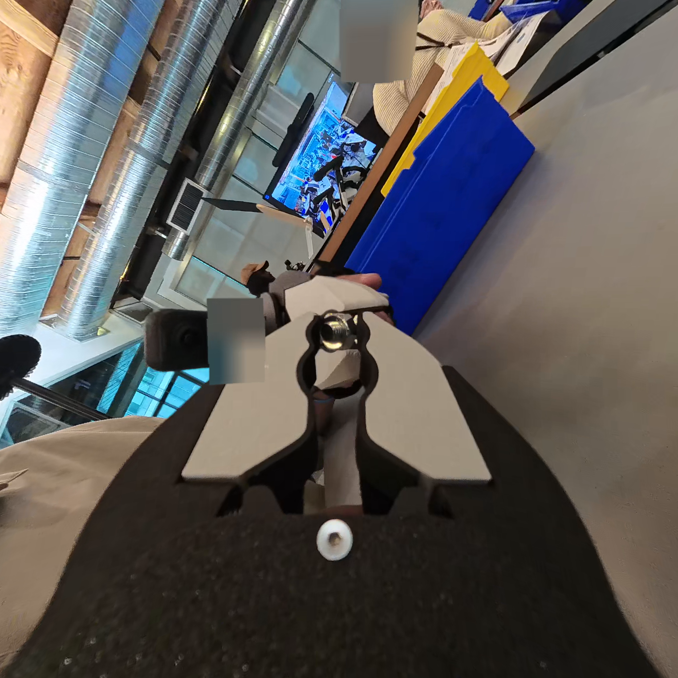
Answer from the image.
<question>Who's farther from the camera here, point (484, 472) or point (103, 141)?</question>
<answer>Point (103, 141).</answer>
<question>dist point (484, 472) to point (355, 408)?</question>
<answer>About 1.2 feet.</answer>
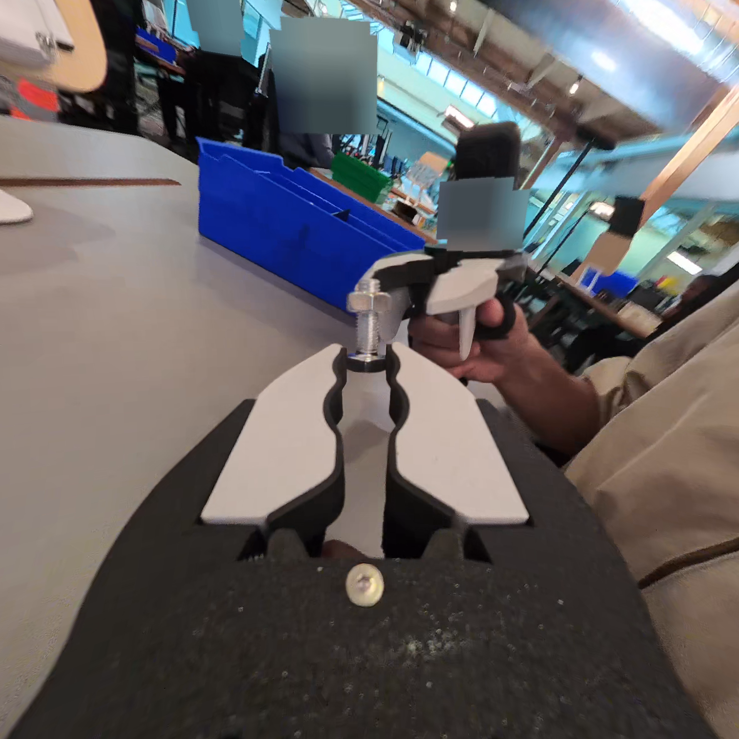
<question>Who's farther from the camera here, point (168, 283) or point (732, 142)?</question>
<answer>Point (732, 142).</answer>
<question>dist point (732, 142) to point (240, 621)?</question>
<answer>About 19.0 feet.</answer>
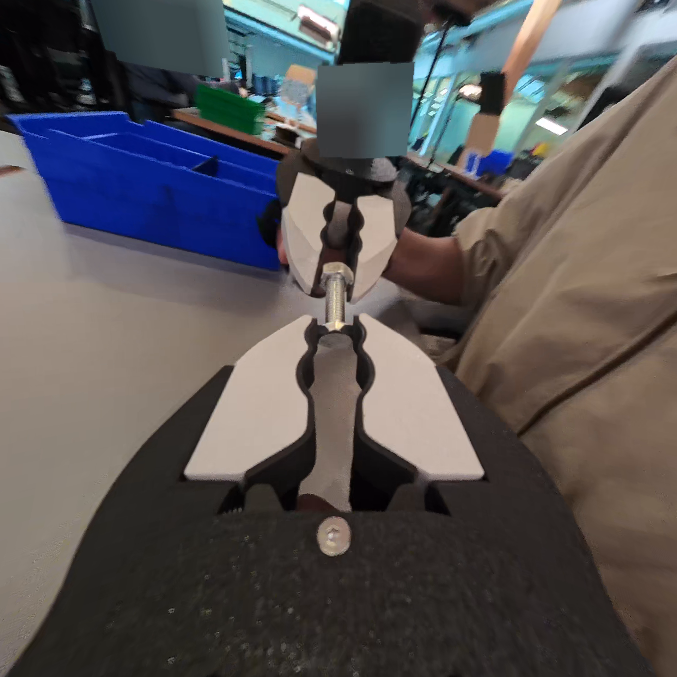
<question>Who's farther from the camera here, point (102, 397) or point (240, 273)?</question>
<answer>Point (240, 273).</answer>
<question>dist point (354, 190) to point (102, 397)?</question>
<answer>About 0.8 feet.</answer>
